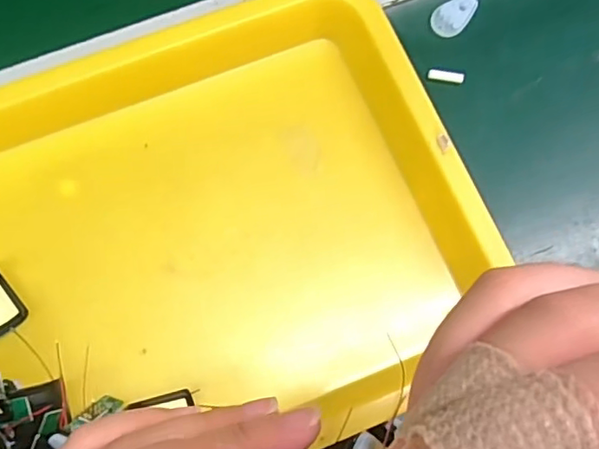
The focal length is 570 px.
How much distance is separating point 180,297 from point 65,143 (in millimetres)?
125

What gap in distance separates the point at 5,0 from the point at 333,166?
0.896ft

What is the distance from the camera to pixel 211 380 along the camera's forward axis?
0.322 m

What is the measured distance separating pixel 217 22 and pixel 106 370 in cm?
23.0

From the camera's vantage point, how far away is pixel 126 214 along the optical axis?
13.91 inches

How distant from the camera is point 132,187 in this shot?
35.8cm

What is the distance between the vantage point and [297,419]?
0.143 metres

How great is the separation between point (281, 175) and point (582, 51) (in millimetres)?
224

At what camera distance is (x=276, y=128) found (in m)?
0.376

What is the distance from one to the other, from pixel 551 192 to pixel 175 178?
24.3 cm

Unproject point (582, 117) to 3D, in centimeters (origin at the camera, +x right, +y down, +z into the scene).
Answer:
(18.6, -6.8, 40.7)

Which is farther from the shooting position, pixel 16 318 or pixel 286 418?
pixel 16 318

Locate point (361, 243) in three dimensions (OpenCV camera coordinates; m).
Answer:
(0.038, 0.013, 0.362)

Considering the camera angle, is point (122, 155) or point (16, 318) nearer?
point (16, 318)

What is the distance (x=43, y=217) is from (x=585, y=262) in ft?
1.116

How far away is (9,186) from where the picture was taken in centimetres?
34.4

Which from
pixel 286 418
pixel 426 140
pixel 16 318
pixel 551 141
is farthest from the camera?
pixel 551 141

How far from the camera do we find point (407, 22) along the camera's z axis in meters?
0.413

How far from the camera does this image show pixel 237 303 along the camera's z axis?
341mm

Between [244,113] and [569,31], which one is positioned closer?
[244,113]

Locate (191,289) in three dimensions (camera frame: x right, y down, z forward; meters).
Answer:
(-0.066, 0.040, 0.342)

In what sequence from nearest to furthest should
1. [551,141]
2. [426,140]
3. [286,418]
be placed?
[286,418], [426,140], [551,141]

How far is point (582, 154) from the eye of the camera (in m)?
0.398
